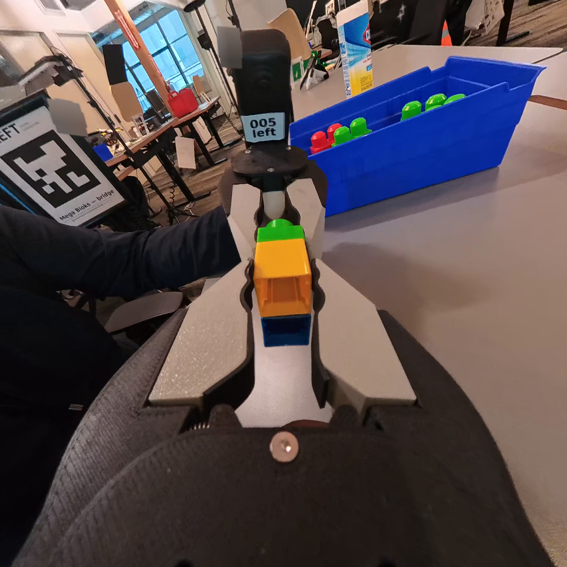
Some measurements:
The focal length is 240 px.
How far away does the spot at (143, 72) sit from the point where this was shot?
Answer: 4423 millimetres
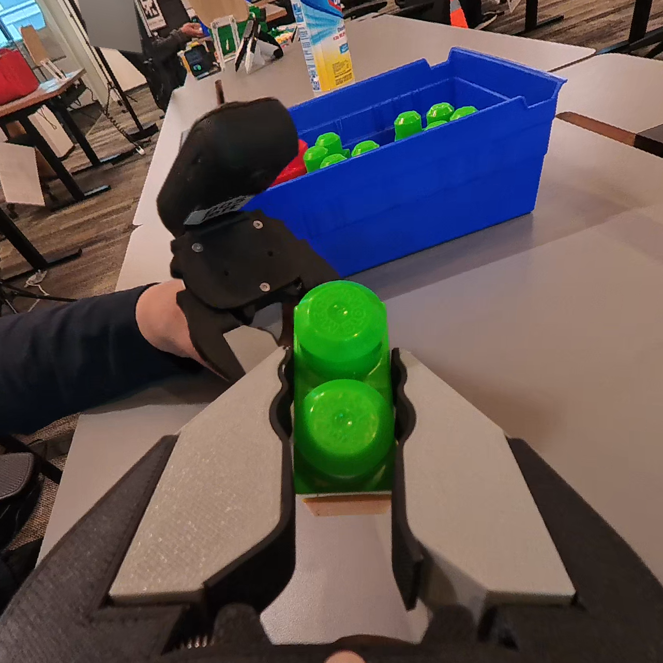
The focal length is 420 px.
How far away does the spot at (149, 525) sit from the point where this was shot?
Answer: 69 millimetres
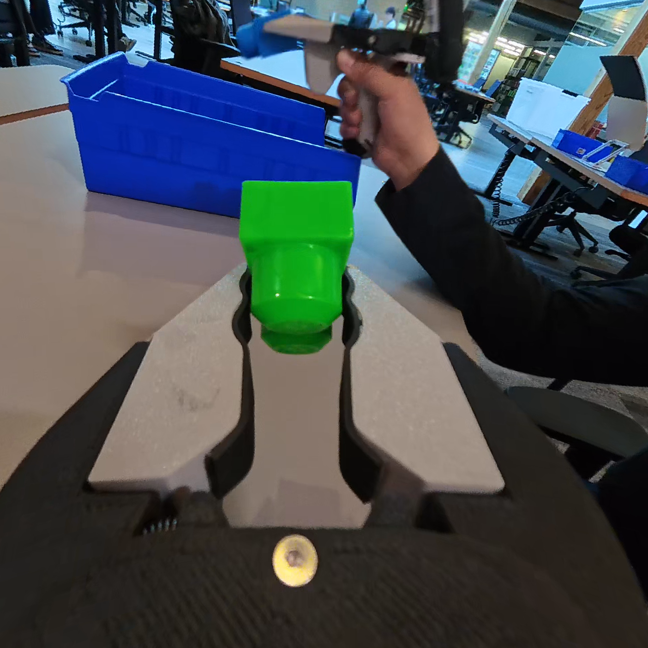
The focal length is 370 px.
How far away does the spot at (243, 469) sit from the point where this was shot?
Answer: 78 millimetres
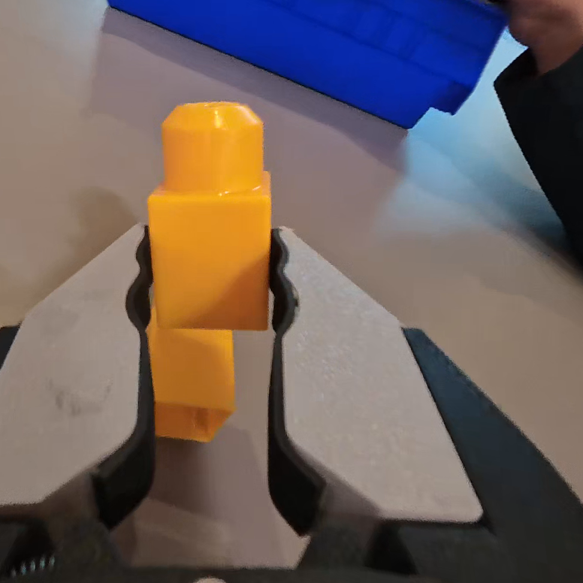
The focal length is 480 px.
How far away does the spot at (344, 305) sit from the point where this was shot?
Answer: 102 millimetres
